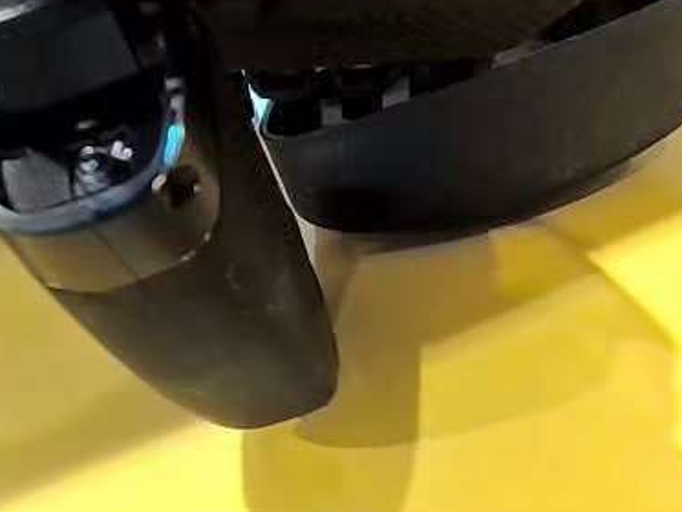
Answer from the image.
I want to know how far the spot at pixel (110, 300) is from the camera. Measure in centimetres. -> That's 6.1 centimetres.
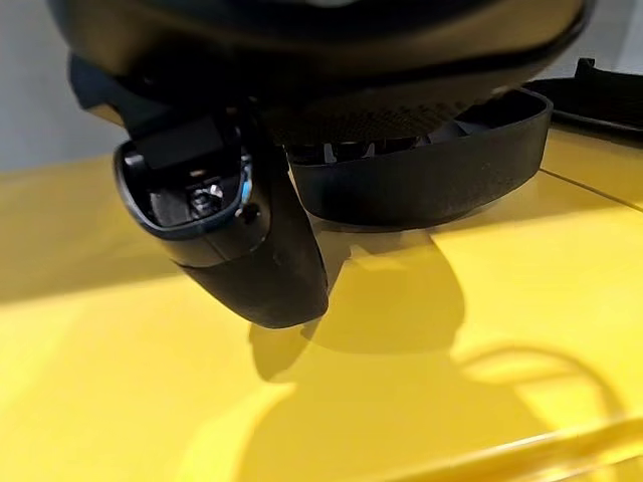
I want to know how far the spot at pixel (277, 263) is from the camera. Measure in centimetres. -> That's 6.8 centimetres.
